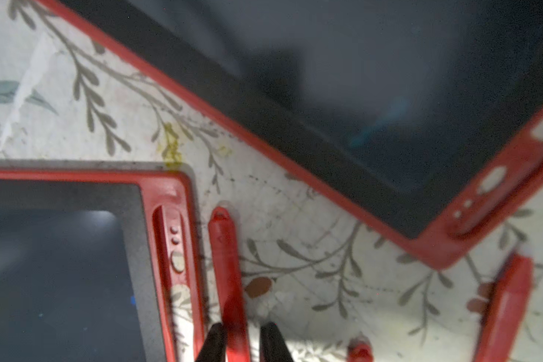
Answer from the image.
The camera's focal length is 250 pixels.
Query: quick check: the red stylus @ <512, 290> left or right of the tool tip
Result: right
